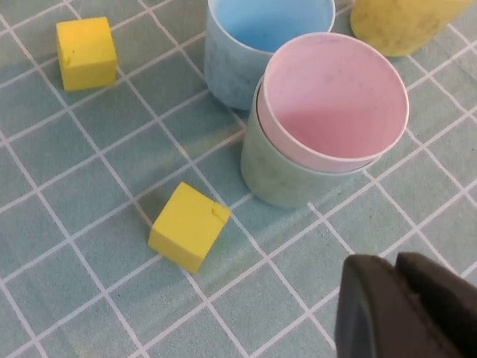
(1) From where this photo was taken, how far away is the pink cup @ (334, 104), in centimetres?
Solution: 36.9
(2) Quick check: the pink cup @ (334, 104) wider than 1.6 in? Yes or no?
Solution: yes
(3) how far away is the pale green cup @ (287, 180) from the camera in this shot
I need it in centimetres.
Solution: 34.2
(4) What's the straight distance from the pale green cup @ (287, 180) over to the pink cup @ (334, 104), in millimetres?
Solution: 62
